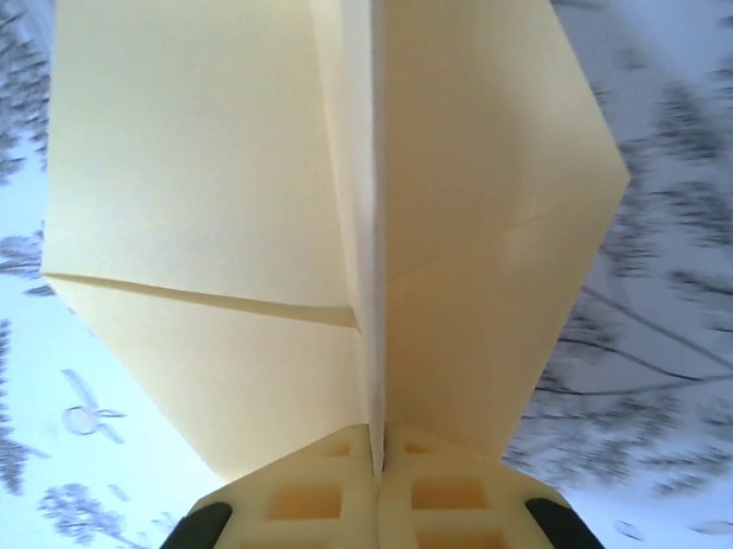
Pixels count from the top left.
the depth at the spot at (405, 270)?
9.5 cm.
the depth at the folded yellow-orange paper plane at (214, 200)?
9.8 cm.
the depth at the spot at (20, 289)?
11.1 cm.
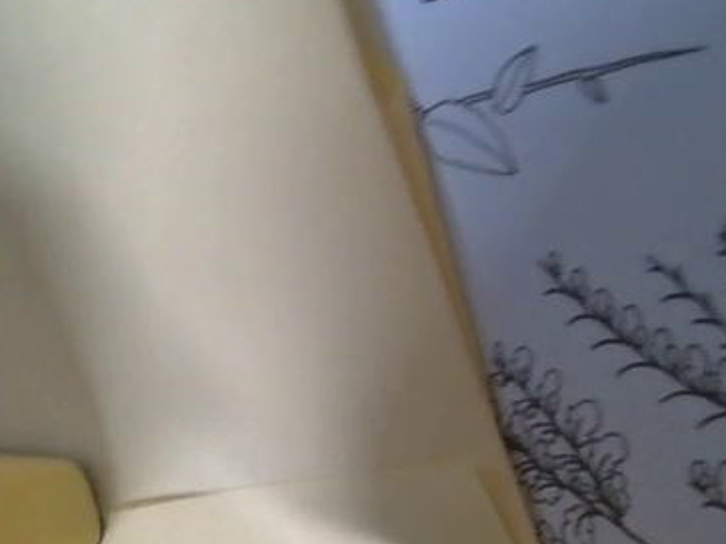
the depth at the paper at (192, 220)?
11.1 cm.
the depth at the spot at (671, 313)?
6.7 cm.
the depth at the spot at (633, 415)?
7.1 cm.
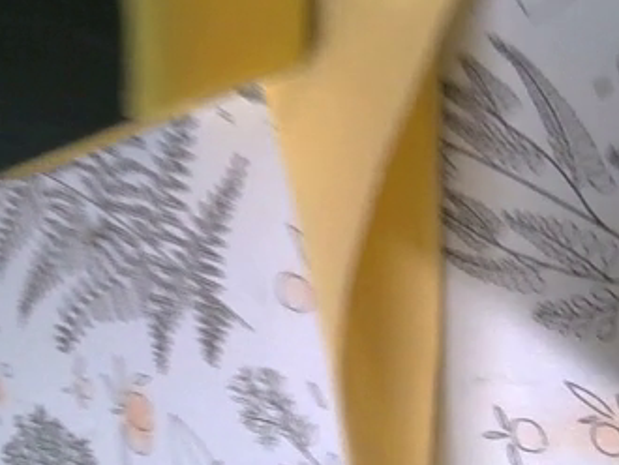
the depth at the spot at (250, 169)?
15.5 cm.
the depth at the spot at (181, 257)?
17.2 cm.
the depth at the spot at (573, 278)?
11.6 cm.
